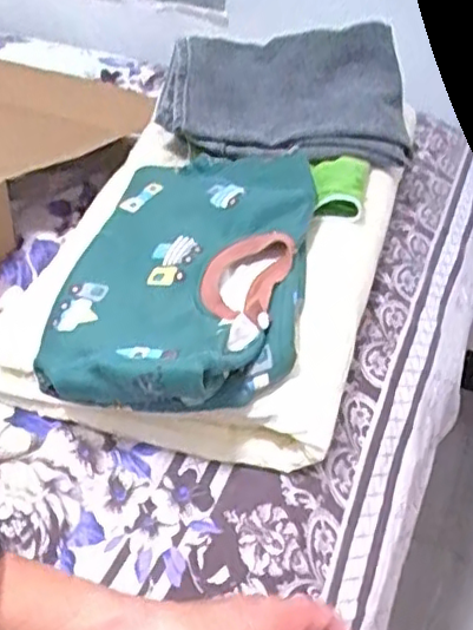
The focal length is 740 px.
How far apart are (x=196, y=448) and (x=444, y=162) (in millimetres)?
537

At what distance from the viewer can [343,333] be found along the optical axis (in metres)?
0.635

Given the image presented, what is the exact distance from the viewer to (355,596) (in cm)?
55.1

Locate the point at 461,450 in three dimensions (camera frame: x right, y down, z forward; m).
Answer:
(0.384, 0.230, 1.246)

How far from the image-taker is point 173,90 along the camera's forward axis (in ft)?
2.620

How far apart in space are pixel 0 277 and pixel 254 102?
333 millimetres

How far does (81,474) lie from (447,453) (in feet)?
2.592

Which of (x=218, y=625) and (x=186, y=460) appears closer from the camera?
(x=218, y=625)

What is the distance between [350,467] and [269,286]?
167mm

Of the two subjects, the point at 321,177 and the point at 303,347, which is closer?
the point at 303,347

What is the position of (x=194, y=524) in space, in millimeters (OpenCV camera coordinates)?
(-32, 160, 555)

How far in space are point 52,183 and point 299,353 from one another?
44.3 cm

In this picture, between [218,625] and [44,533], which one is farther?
[44,533]

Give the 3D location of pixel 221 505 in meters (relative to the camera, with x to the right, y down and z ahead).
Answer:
(-0.012, 0.148, 0.566)

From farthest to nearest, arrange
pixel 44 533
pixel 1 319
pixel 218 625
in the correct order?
1. pixel 1 319
2. pixel 44 533
3. pixel 218 625

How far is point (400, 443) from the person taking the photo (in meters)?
0.646

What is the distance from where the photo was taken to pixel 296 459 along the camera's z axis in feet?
1.921

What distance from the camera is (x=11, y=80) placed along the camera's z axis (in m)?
1.059

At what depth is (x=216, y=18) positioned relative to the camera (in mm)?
1107

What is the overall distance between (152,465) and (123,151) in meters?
0.417

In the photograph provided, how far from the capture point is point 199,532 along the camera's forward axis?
54.9cm

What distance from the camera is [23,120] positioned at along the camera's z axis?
110.8cm

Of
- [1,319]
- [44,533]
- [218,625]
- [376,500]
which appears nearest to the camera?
[218,625]
